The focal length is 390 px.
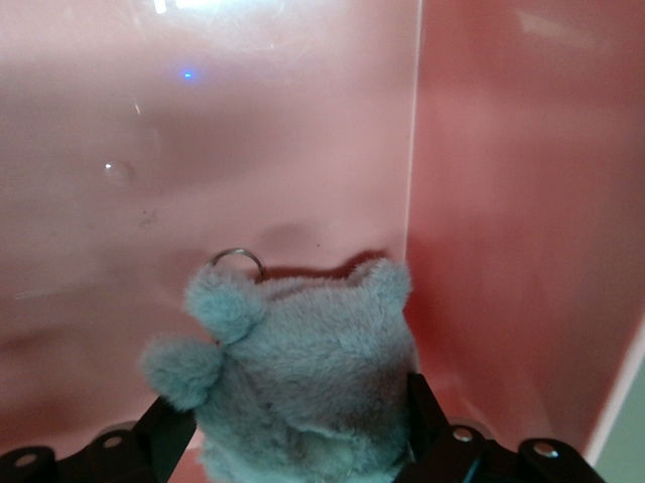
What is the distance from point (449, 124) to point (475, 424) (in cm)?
10.6

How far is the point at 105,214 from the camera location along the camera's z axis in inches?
5.35

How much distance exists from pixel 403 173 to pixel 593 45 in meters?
0.08

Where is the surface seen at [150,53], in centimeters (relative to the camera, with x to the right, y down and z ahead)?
(-5.3, -5.8, 11.8)

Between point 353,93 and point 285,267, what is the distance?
0.237ft

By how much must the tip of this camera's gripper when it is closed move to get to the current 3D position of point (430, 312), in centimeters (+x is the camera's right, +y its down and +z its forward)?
(5.5, -3.1, 0.0)

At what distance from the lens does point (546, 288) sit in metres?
0.10

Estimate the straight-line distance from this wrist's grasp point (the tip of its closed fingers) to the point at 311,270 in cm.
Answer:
4.9

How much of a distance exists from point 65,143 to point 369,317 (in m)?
0.11

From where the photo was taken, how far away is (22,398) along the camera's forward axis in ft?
0.53

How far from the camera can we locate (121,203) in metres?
0.14

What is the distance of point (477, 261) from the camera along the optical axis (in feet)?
0.42

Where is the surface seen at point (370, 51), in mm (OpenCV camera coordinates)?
(15, -65, 132)

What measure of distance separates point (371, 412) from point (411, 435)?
0.077 feet

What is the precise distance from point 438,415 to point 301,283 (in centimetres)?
6.3

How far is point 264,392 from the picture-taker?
0.12m

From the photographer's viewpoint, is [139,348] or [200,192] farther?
[139,348]

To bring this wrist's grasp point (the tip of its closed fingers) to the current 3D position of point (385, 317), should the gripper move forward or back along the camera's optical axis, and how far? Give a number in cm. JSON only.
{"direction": "back", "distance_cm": 2.9}

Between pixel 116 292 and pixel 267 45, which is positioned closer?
pixel 267 45

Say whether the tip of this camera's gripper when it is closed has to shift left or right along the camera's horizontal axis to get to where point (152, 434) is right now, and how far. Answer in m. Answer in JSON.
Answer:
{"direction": "left", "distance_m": 0.040}

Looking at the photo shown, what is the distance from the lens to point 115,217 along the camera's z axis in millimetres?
137

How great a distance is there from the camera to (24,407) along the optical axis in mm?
164

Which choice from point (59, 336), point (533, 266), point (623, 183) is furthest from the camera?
point (59, 336)

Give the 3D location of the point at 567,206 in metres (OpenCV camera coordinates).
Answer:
(0.058, -0.009, 0.092)

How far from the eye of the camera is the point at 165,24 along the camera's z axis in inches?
4.54

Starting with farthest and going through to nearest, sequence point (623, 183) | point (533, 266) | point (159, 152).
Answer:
point (159, 152) → point (533, 266) → point (623, 183)
